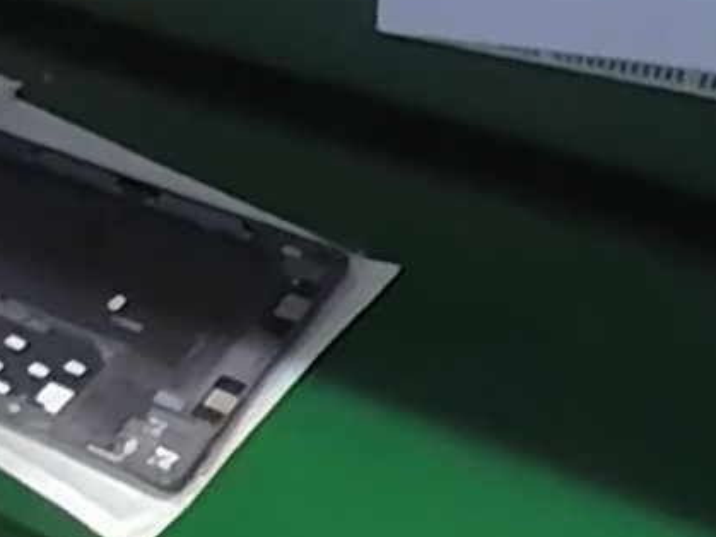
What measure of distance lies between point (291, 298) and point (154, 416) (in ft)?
0.308

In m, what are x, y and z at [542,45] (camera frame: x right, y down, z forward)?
(0.085, -0.103, 0.563)

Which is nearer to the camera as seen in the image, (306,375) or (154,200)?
(306,375)

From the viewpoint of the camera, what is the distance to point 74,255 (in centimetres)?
62.2

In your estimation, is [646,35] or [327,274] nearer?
[646,35]

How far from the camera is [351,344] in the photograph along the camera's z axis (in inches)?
22.39

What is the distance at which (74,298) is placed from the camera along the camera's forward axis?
591mm

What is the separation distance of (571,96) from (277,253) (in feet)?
0.653

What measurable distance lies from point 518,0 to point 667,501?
232 millimetres

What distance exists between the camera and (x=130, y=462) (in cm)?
51.5

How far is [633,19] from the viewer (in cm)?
53.9

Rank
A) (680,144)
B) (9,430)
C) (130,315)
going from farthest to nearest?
(680,144) → (130,315) → (9,430)

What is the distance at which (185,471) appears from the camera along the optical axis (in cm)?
51.4

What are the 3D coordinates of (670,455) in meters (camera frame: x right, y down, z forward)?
(0.136, 0.082, 0.536)

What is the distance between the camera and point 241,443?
0.525 metres

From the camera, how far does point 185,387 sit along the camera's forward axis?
1.792 feet

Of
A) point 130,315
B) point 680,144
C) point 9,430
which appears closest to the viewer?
point 9,430

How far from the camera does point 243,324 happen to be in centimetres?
57.5

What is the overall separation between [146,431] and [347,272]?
0.135 metres

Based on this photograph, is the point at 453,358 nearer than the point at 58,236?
Yes

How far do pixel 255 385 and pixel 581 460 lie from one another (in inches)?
5.81

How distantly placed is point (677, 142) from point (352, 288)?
0.213 metres

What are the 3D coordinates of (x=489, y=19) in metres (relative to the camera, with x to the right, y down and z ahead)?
(0.061, -0.116, 0.567)
